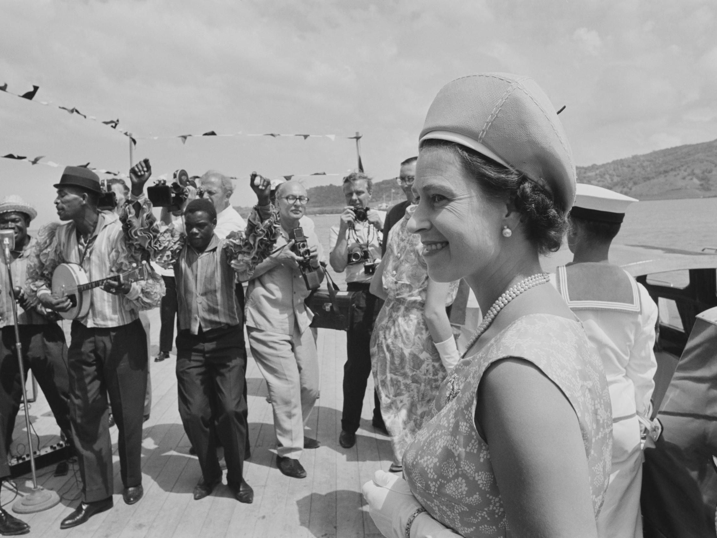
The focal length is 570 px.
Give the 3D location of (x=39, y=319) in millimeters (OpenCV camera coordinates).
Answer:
(-2451, 388, 4330)

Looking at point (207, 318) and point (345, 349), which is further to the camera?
point (345, 349)

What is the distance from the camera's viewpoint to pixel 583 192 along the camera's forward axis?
2.48m

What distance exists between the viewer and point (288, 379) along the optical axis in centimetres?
427

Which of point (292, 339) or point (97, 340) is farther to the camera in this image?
point (292, 339)

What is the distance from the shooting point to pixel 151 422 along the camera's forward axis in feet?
17.3

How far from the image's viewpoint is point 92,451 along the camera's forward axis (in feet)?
12.4

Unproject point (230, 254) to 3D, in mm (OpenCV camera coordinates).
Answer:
(-925, -103, 4089)

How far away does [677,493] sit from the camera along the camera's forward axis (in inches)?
67.6

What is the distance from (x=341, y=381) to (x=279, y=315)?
222 centimetres

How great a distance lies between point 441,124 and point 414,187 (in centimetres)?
13

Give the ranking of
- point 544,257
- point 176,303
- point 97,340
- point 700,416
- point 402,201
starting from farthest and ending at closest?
point 176,303, point 402,201, point 97,340, point 700,416, point 544,257

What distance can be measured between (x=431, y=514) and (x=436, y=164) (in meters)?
0.70

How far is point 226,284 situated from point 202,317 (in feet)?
0.94

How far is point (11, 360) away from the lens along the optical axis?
4.31 m

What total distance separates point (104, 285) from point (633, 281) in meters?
3.06

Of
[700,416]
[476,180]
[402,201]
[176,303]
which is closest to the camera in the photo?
[476,180]

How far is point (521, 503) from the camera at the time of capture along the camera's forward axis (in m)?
0.89

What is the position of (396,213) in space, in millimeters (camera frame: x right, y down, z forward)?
(287, -418, 4301)

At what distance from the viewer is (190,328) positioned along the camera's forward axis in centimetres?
395

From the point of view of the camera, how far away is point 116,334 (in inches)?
148

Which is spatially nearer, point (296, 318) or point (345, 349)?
point (296, 318)

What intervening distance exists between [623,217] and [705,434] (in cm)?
129
